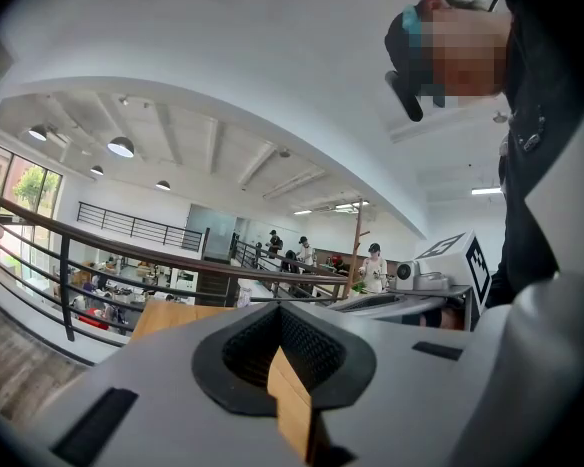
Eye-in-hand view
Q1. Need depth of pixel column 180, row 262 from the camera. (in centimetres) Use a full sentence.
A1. The distance between the lens and pixel column 180, row 262 is 69 cm.

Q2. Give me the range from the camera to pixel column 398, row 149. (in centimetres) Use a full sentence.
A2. The z-distance from the camera to pixel column 398, row 149 is 215 cm.

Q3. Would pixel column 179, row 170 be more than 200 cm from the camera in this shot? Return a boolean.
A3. True

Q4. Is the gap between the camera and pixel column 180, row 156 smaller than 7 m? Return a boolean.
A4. True

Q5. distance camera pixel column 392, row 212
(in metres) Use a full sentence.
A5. Pixel column 392, row 212 sits 2.05 m from the camera.

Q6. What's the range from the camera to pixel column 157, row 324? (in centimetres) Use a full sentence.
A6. From where the picture was taken, pixel column 157, row 324 is about 41 cm away.

